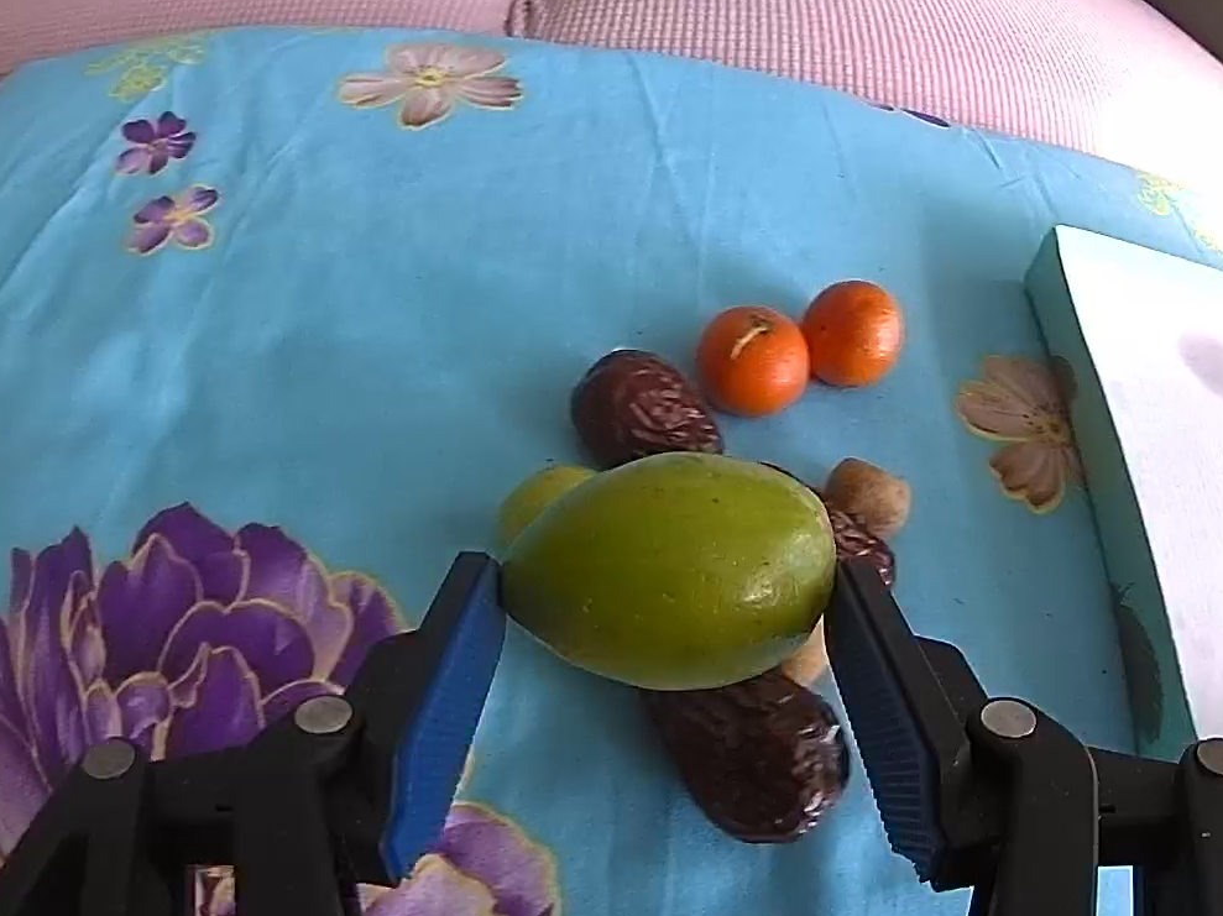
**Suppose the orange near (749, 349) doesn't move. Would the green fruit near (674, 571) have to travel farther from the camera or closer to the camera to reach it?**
Farther

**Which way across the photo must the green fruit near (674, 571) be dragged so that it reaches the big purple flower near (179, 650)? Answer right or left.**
Left

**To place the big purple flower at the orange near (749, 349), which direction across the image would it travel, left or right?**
Right

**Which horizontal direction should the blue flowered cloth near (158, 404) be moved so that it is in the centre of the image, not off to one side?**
Right

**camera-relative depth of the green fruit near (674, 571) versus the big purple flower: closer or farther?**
Closer

